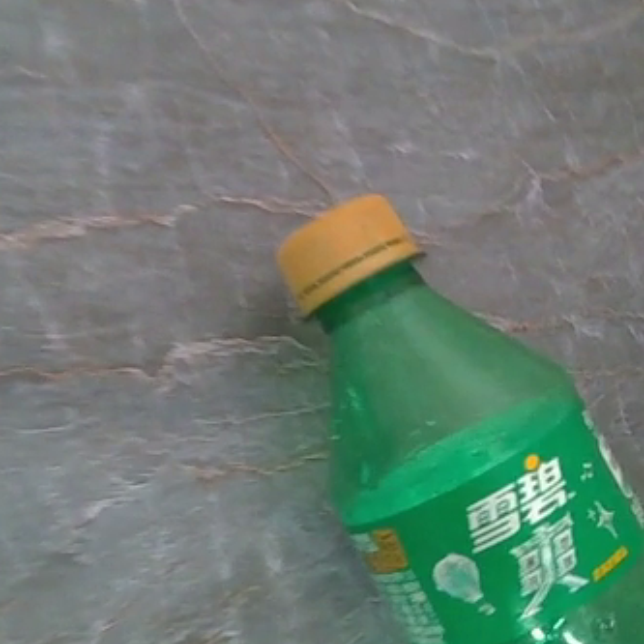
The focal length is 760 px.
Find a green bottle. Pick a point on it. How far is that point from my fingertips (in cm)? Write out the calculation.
Where the fingertips would meet: pixel (306, 629), depth ≈ 9.3 cm
Green bottle: pixel (486, 505), depth ≈ 14.4 cm
Forward = object depth - fingertip depth = 14.4 - 9.3 = 5.1 cm
Right of the fingertips ≈ 3.4 cm
Down from the fingertips ≈ -0.5 cm
Straight-line distance = √(forward² + right² + down²) = √(5.1² + 3.4² + (-0.5)²) = 6.1 cm
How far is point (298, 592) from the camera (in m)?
0.187
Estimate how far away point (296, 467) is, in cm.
19.5
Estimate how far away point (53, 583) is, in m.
0.171
